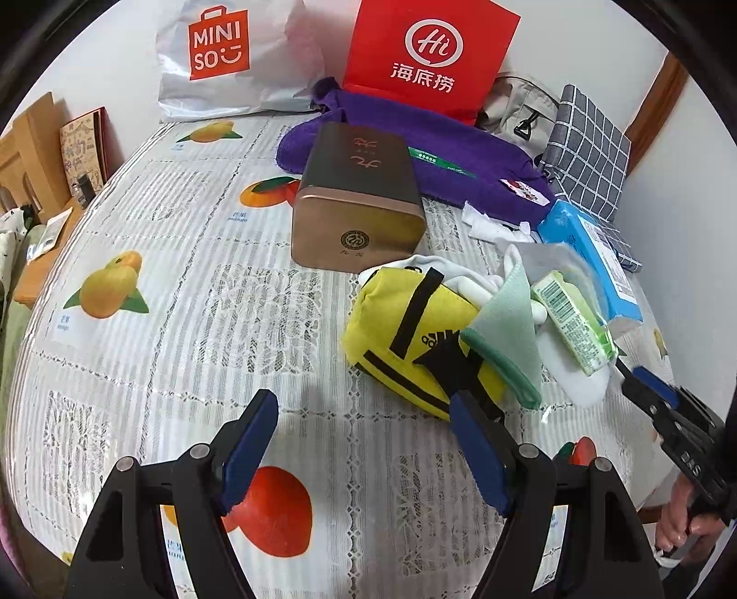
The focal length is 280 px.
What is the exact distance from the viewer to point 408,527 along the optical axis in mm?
127

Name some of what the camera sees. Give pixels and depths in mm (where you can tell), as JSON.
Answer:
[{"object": "green packet", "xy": [573, 322]}, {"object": "mint cloth", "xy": [509, 327], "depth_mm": 148}, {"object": "bronze tin box", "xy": [364, 198], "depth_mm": 152}, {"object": "yellow pouch", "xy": [410, 341], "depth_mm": 158}, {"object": "red paper bag", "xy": [429, 51]}, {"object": "purple towel", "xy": [461, 152], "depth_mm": 358}]

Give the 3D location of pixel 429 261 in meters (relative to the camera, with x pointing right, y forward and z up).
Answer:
(0.045, 0.187, 0.040)

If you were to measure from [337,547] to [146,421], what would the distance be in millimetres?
127

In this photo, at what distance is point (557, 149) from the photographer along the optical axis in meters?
0.32

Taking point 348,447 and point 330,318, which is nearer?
point 348,447

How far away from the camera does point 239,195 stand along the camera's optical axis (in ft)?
0.72

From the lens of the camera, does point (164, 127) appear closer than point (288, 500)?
No

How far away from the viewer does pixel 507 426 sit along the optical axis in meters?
0.17

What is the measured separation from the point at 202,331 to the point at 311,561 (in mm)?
148

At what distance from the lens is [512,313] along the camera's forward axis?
0.487 ft

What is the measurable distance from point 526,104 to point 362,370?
516 millimetres

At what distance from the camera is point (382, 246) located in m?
0.18

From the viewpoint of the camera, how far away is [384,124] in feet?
1.11

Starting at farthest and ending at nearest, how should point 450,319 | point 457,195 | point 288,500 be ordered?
point 457,195 → point 450,319 → point 288,500

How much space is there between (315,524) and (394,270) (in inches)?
5.95

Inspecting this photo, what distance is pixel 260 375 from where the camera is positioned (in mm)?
152

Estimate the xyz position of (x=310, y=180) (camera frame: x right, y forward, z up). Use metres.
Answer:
(-0.032, 0.152, 0.083)
